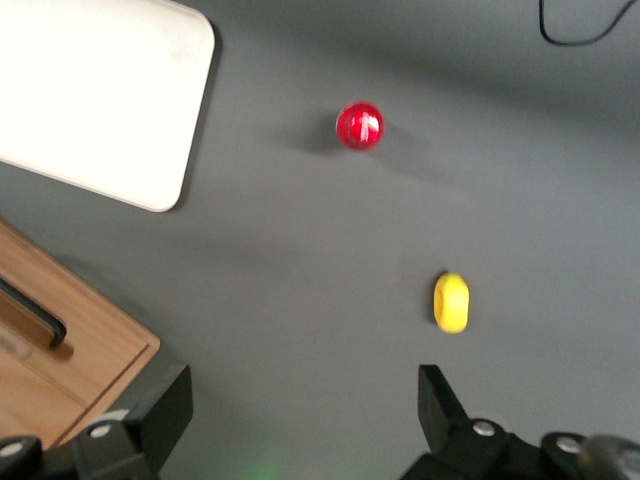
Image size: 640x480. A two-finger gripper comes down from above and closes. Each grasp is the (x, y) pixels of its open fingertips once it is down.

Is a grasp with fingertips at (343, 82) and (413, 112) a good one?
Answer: No

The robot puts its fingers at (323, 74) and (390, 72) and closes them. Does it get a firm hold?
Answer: No

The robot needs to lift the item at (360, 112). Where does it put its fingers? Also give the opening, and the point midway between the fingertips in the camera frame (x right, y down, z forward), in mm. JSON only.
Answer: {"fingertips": [[339, 98], [382, 158]], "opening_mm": 69, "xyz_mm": [35, -107, 368]}

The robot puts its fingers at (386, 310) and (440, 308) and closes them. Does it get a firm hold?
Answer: No

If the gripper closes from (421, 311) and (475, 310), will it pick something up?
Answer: Yes

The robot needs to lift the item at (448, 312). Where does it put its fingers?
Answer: [[427, 300], [471, 300]]

